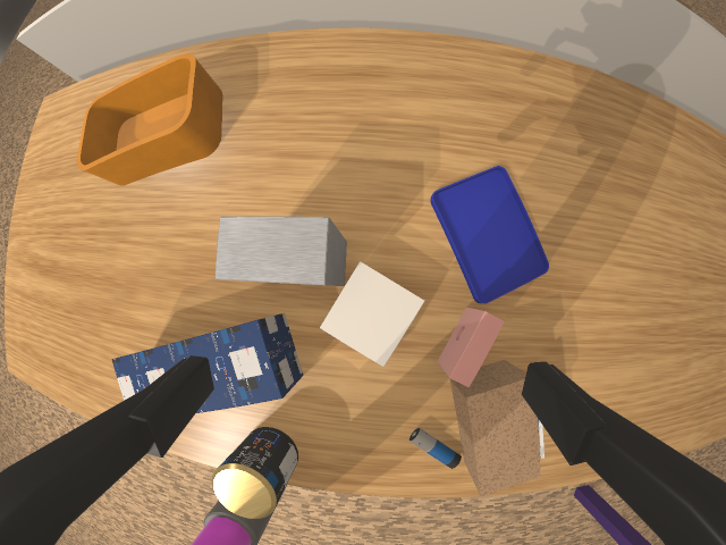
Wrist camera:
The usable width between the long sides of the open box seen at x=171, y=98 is 112 mm.
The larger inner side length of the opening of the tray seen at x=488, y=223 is 140 mm.
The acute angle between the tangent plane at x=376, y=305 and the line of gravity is 90°.
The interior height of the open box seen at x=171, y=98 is 79 mm.
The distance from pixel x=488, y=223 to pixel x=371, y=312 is 181 mm.
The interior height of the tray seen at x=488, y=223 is 11 mm.
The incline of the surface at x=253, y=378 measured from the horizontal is 0°.
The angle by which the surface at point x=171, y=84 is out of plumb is 0°.
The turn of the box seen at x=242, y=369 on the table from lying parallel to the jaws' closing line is 17°.
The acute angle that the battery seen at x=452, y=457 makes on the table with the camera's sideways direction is 38°.
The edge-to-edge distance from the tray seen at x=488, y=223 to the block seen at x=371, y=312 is 61 mm.
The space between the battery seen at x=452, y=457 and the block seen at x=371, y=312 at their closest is 100 mm.
